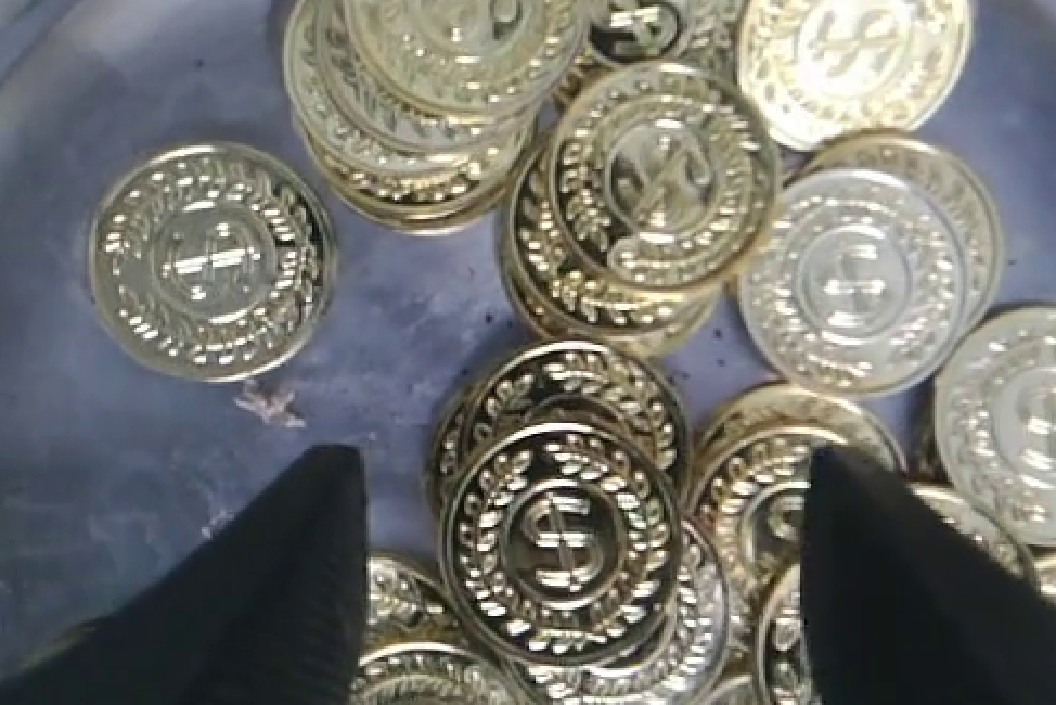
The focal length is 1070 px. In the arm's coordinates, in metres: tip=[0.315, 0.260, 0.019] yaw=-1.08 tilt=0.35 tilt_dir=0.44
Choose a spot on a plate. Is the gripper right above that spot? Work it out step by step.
Plate: at (42, 400)
Where the gripper would land: (581, 459)
Error right in the picture: about -0.076 m
Error up in the picture: about 0.007 m
Picture right, in the arm's axes = (cos(yaw), sin(yaw)) = (cos(-1.08), sin(-1.08)) = (0.471, -0.882)
Picture up, in the arm's axes = (-sin(yaw), cos(yaw)) = (0.882, 0.471)
Move = error right * picture right + error up * picture up = -0.076 * (0.471, -0.882) + 0.007 * (0.882, 0.471) = (-0.030, 0.070) m
Goal = tip + move = (0.315, 0.260) + (-0.030, 0.070) = (0.285, 0.330) m
Distance to move = sqrt((-0.030)^2 + 0.070^2) = 0.076 m
Lined up (within 0.02 m)? 0.076 >= 0.02, so no
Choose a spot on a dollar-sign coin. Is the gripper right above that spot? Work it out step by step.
Dollar-sign coin: at (564, 543)
Where the gripper would land: (581, 459)
Error right in the picture: about -0.002 m
Error up in the picture: about -0.012 m
Picture right, in the arm's axes = (cos(yaw), sin(yaw)) = (cos(-1.08), sin(-1.08)) = (0.471, -0.882)
Picture up, in the arm's axes = (-sin(yaw), cos(yaw)) = (0.882, 0.471)
Move = error right * picture right + error up * picture up = -0.002 * (0.471, -0.882) + (-0.012) * (0.882, 0.471) = (-0.012, -0.004) m
Goal = tip + move = (0.315, 0.260) + (-0.012, -0.004) = (0.303, 0.256) m
Distance to move = sqrt((-0.012)^2 + (-0.004)^2) = 0.013 m
Lined up (within 0.02 m)? 0.013 < 0.02, so yes
